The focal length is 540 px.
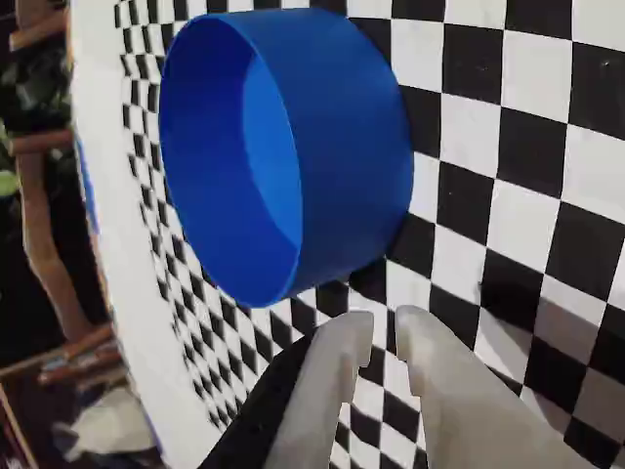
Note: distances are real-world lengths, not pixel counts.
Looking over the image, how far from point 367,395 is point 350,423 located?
2.9 centimetres

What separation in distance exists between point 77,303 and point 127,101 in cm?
55.8

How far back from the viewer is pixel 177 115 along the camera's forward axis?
20.6 cm

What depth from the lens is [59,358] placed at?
1200 mm

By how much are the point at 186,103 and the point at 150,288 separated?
283 mm

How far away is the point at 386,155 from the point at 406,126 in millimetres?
13

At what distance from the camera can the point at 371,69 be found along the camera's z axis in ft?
0.495

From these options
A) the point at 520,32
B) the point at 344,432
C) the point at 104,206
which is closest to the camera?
the point at 520,32

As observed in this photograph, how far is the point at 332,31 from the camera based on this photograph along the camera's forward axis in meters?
0.151

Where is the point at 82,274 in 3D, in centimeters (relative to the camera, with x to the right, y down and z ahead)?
(-58.1, 9.3, 102.2)

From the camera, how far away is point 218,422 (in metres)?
0.416

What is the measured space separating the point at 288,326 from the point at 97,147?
13.24 inches

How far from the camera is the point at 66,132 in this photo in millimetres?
766

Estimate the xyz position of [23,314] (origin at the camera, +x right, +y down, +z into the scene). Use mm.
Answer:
(-772, 196, 1021)

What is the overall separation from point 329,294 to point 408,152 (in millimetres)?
82

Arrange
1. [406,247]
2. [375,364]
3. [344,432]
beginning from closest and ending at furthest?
[406,247], [375,364], [344,432]

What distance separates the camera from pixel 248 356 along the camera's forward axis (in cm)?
31.0

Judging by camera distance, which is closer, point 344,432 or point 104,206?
point 344,432

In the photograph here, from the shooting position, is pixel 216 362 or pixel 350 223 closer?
pixel 350 223

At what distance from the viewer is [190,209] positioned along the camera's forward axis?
0.214 m

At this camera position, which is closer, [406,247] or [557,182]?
[557,182]

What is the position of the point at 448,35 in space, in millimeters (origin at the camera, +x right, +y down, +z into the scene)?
(27, -53, 136)

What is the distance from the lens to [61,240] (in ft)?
3.233
